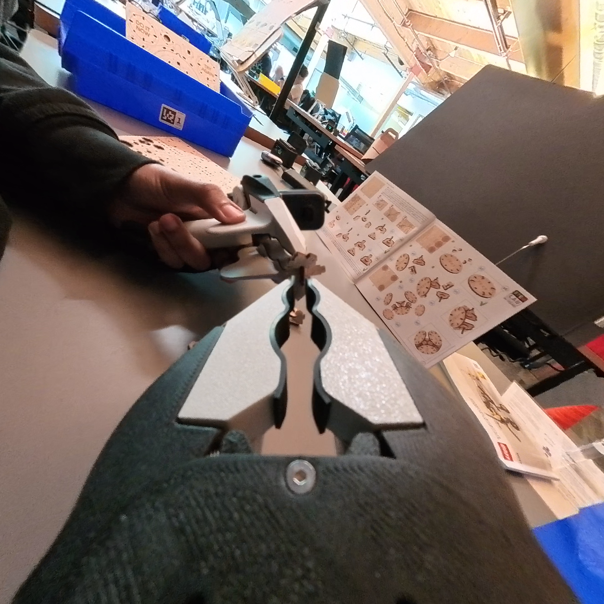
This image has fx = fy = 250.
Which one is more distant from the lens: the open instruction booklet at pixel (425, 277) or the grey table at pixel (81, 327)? Between the open instruction booklet at pixel (425, 277) and the grey table at pixel (81, 327), the one lying at greater depth is the open instruction booklet.
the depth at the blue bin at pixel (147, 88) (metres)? In camera coordinates, the blue bin at pixel (147, 88) has a depth of 0.422 metres.
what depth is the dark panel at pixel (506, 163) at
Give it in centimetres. The dark panel at pixel (506, 163) appears at a camera distance of 40.7 centimetres.
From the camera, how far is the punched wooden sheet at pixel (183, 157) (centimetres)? In camera coordinates, the punched wooden sheet at pixel (183, 157) has a depth of 43.9 centimetres.
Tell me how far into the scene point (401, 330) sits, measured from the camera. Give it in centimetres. Point (401, 330) sits 39.6 centimetres from the camera.
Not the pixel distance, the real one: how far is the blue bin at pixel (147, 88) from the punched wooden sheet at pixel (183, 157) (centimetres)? The punched wooden sheet at pixel (183, 157) lies at a distance from the blue bin at pixel (147, 88) of about 11.8 centimetres.
